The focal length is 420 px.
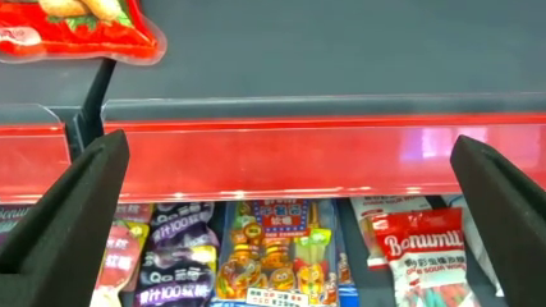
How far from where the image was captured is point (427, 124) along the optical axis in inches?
6.89

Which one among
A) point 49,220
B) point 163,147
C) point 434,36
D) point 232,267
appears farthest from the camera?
point 232,267

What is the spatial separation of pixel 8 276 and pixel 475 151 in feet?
0.37

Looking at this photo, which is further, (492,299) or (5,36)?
(492,299)

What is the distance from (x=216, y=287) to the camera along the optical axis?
443 millimetres

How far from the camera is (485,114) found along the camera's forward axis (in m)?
0.18

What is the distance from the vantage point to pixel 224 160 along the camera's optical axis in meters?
0.18

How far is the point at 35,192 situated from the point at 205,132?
0.09 m

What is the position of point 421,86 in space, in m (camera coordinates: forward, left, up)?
(0.185, -0.064, 0.029)

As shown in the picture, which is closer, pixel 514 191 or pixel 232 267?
pixel 514 191

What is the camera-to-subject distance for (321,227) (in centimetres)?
49.7

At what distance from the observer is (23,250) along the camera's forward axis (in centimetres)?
7.9

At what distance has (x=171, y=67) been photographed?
197 millimetres

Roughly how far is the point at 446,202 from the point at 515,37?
0.36 m

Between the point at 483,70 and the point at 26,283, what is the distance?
194mm

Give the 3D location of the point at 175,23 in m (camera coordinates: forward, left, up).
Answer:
(0.225, 0.052, 0.069)

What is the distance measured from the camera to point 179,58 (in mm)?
202

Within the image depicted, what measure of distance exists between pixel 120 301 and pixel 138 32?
0.35 meters

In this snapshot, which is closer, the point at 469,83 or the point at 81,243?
the point at 81,243

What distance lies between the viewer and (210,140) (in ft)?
0.58

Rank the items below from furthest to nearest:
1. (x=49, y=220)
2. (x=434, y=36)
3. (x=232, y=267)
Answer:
(x=232, y=267), (x=434, y=36), (x=49, y=220)

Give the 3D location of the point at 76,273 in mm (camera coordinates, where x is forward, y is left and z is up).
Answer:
(85, 40, -25)

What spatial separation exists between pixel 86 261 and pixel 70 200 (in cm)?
1.4
